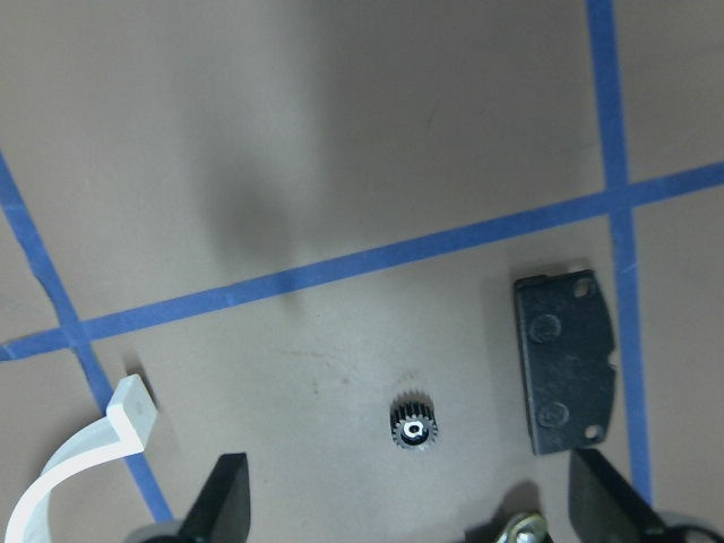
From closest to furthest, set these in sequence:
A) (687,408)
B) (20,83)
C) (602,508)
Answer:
(602,508)
(20,83)
(687,408)

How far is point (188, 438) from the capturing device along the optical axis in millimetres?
257

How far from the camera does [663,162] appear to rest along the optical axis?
0.720 feet

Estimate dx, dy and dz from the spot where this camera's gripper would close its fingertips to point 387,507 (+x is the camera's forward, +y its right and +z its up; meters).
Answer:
(0.114, -0.001, -0.066)

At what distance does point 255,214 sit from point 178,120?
0.158ft

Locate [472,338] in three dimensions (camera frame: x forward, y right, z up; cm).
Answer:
(24.6, 4.9, -3.2)

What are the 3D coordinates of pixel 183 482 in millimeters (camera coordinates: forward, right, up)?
(264, -93, -107)

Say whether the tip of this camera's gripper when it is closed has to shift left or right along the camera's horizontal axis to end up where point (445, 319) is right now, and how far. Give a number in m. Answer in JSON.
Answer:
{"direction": "right", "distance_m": 0.024}

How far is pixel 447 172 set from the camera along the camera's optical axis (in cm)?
22.1

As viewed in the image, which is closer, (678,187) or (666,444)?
(678,187)

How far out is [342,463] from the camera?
0.866 feet

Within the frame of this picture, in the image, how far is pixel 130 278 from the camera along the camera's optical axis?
22.9 cm

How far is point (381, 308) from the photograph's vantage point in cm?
24.0

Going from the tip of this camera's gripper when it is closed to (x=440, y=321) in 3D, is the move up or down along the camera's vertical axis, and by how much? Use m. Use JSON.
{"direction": "up", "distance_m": 0.035}

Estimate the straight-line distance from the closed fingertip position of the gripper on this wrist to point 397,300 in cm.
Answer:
9.0

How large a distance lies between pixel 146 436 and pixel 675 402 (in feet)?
0.83

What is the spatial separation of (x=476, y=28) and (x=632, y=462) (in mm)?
223

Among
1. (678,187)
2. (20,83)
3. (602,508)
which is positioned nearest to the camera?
(602,508)

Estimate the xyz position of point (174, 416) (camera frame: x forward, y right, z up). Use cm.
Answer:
(25.3, -9.3, -7.1)

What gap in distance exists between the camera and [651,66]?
21.0cm

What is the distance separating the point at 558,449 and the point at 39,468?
0.826 ft

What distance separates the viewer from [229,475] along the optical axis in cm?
13.0

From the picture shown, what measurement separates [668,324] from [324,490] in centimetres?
18.7

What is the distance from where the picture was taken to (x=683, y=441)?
26.5 cm

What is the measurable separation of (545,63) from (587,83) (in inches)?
0.72

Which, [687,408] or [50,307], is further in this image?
[687,408]
